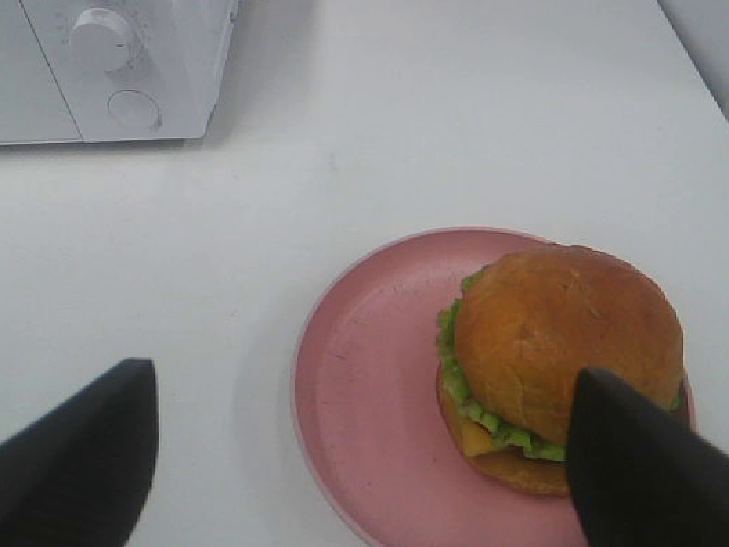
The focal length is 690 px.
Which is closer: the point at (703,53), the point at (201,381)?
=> The point at (201,381).
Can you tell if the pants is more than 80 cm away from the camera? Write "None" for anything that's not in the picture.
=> None
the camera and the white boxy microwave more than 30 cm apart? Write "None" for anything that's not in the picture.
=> Yes.
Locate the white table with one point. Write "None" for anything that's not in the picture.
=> (480,107)
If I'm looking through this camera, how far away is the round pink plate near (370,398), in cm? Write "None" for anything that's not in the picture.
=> 37.9 cm.
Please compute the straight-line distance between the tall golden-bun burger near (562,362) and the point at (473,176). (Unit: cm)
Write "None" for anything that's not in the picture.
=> 23.4 cm.
